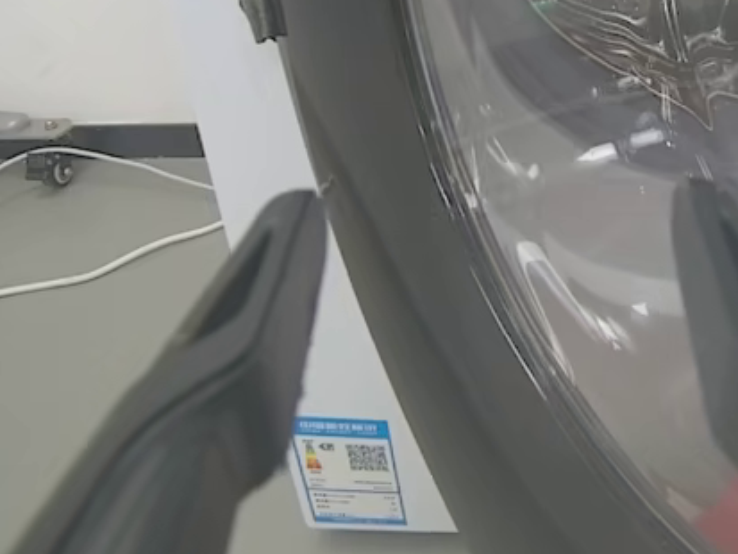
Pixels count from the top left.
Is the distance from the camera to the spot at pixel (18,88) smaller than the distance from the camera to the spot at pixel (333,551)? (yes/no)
no
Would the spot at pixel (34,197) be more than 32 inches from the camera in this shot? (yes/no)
yes
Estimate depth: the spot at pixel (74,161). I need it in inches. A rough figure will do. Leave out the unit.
50
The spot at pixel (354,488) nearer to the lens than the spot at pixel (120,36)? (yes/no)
yes
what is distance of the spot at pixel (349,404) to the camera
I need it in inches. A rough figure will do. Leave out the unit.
23
